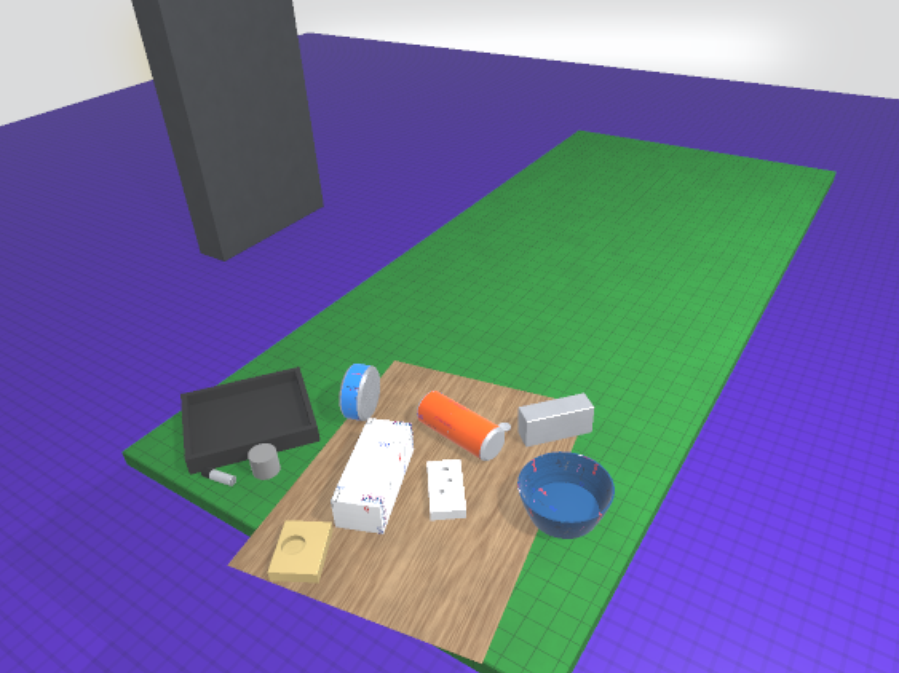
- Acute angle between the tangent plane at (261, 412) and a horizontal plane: 0 degrees
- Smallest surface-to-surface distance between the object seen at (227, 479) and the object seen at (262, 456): 0.024 m
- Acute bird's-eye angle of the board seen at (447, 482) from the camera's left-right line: 86 degrees
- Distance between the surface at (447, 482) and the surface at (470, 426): 0.087 m
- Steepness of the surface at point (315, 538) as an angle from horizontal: 0 degrees
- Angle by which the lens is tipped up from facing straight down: 55 degrees
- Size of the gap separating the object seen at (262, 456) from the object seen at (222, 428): 0.011 m
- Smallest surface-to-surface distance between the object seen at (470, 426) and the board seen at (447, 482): 0.019 m
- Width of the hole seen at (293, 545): 0.030 m
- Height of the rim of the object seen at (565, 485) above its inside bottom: 0.042 m
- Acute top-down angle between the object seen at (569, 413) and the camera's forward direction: 76 degrees
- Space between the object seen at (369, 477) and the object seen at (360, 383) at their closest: 0.032 m
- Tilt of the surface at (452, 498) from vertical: 89 degrees
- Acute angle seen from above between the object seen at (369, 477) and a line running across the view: 78 degrees
